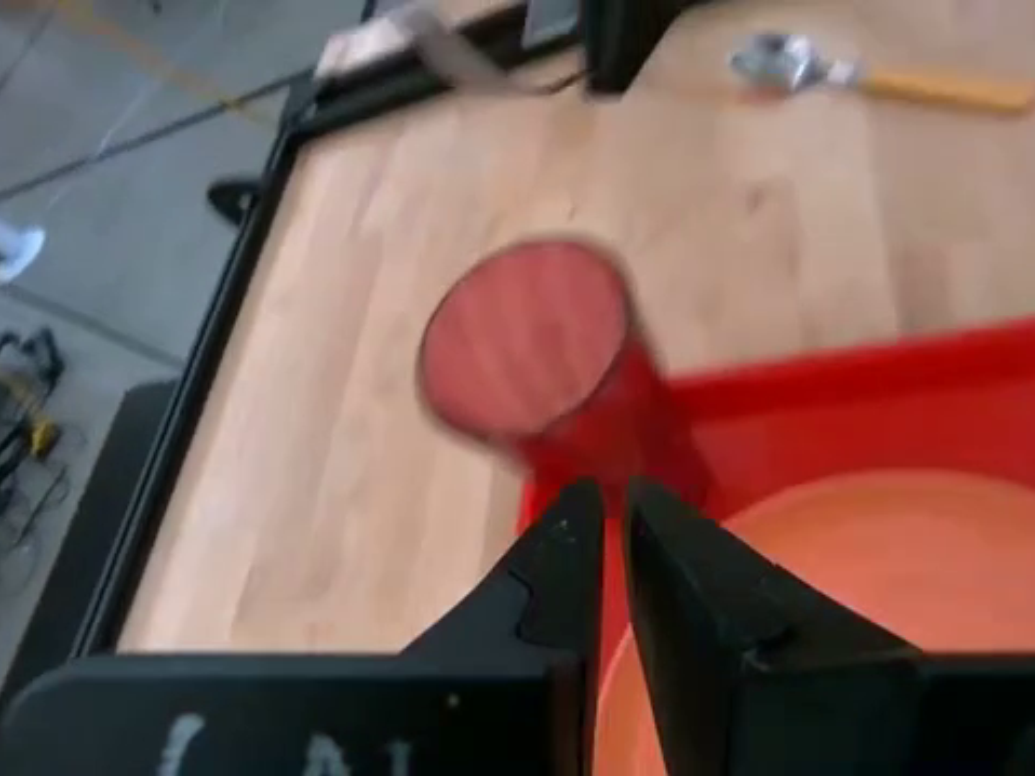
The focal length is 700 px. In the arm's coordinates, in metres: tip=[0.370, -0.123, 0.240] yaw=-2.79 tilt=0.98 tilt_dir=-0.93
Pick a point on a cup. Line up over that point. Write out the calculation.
Cup: at (532, 370)
Spot straight below the gripper: (797, 727)
Gap right in the image ≈ -0.073 m
Gap up in the image ≈ 0.130 m
Image right, in the arm's axes = (cos(yaw), sin(yaw)) = (cos(-2.79), sin(-2.79)) = (-0.939, -0.344)
Image up, in the arm's axes = (-sin(yaw), cos(yaw)) = (0.344, -0.939)
Move = gap right * image right + gap up * image up = -0.073 * (-0.939, -0.344) + 0.130 * (0.344, -0.939) = (0.113, -0.097) m
New position = tip + move = (0.370, -0.123) + (0.113, -0.097) = (0.483, -0.220) m
Distance to move = sqrt(0.113^2 + (-0.097)^2) = 0.149 m
Lined up before the move (within 0.02 m)? 0.149 >= 0.02, so no
